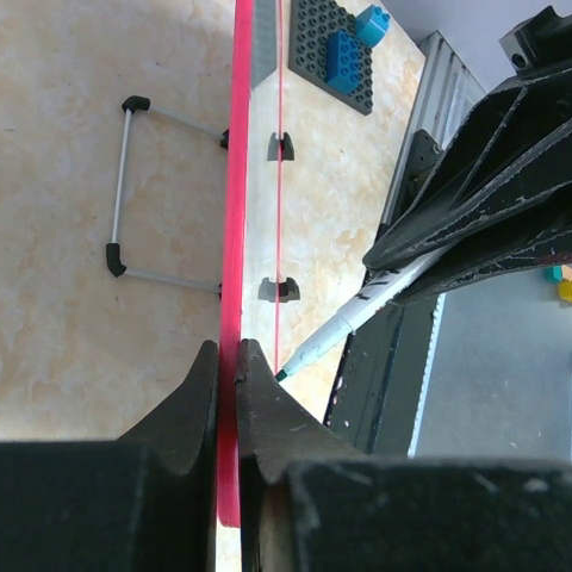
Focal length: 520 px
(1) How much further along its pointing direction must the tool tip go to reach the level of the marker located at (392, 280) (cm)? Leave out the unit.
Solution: 4.0
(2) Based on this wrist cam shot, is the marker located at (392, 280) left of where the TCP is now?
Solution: no
